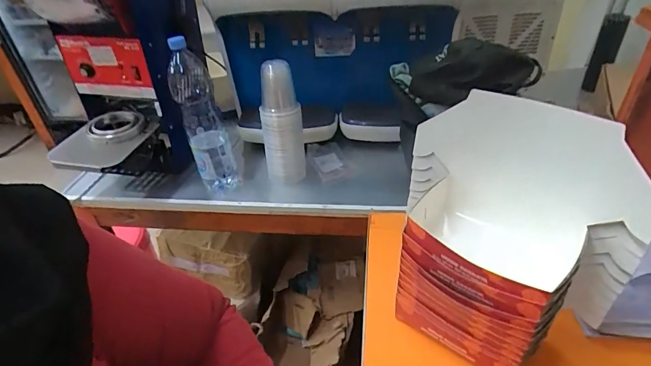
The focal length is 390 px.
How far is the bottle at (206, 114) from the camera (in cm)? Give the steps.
Edge pixels: (174, 36), (225, 189)
Real size ≈ 35.5 cm
Size in the image = √((225 - 174)² + (189 - 36)²) = 161 px
Depth = focal length · real size / size in the image = 390 · 35.5 / 161 = 86.0 cm
